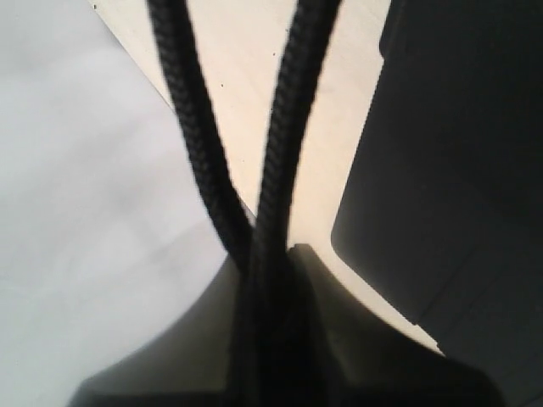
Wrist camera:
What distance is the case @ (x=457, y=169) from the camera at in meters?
0.154 meters
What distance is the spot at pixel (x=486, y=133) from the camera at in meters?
0.138 meters
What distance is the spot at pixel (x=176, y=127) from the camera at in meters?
0.497 meters
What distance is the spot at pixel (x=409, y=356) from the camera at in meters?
0.064 meters
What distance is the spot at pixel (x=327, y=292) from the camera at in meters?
0.090 meters
